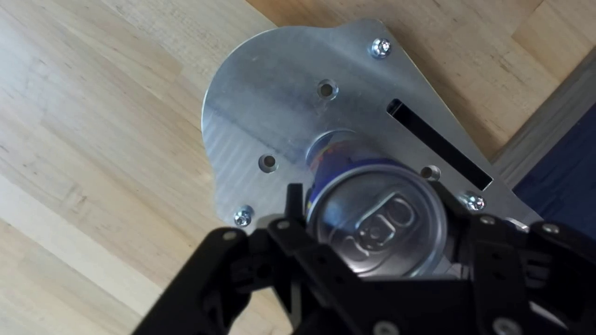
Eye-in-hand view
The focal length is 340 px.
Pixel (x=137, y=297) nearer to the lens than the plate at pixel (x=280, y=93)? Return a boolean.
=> false
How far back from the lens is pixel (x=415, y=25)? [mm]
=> 256 mm
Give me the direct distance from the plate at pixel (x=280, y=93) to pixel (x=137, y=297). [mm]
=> 222 mm
